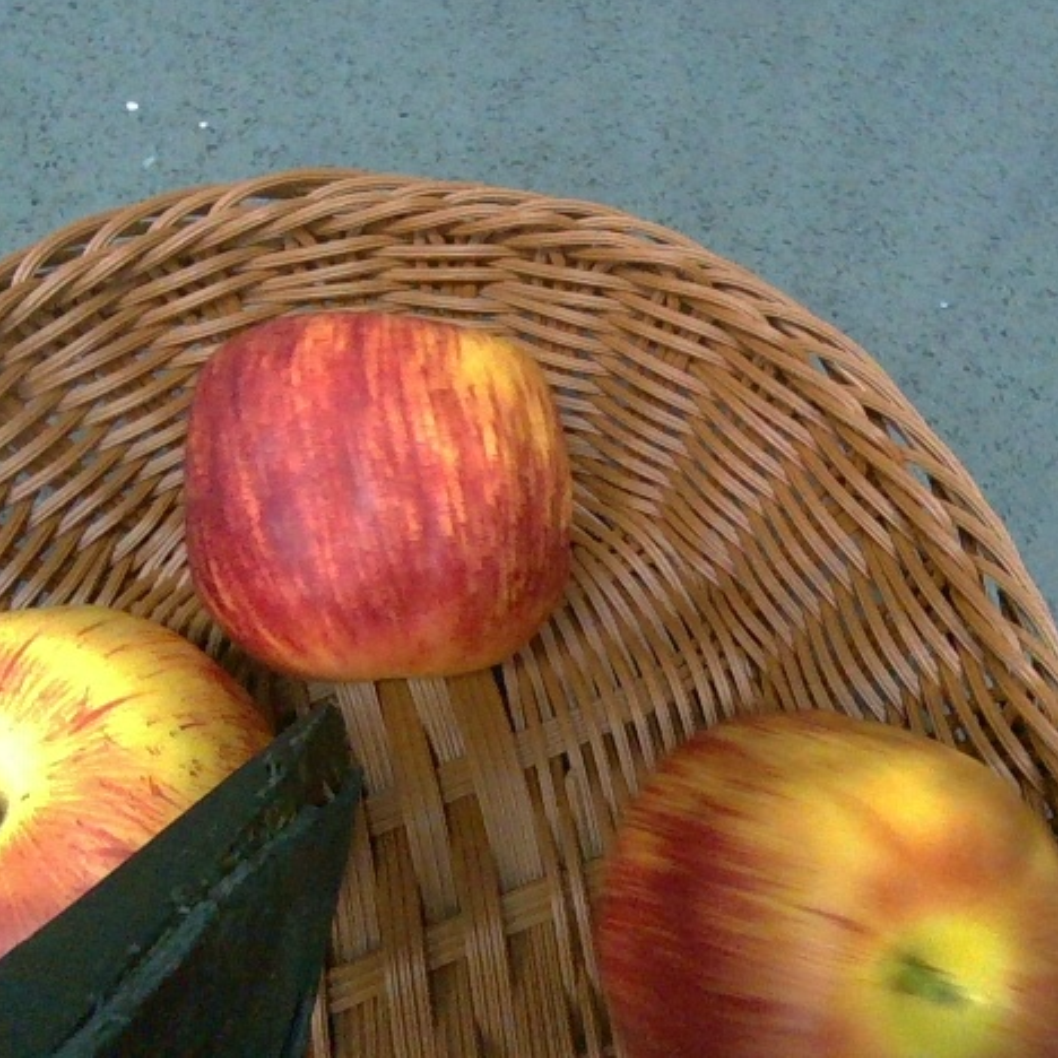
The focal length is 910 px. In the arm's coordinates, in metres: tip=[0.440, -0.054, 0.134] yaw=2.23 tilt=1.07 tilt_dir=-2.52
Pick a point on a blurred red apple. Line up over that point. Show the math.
Blurred red apple: pixel (842, 900)
Going straight down, the gripper lands at: (658, 808)
Offset right in the image ≈ 0.022 m
Offset up in the image ≈ -0.014 m
Image right, in the arm's axes = (cos(yaw), sin(yaw)) = (cos(2.23), sin(2.23)) = (-0.612, 0.790)
Image up, in the arm's axes = (-sin(yaw), cos(yaw)) = (-0.790, -0.612)
Move = offset right × image right + offset up × image up = 0.022 × (-0.612, 0.790) + (-0.014) × (-0.790, -0.612) = (-0.002, 0.026) m
Target = tip + move = (0.440, -0.054) + (-0.002, 0.026) = (0.438, -0.028) m
Length of the move = √((-0.002)² + 0.026²) = 0.026 m
Lined up already (within 0.02 m)? 0.026 ≥ 0.02, so no
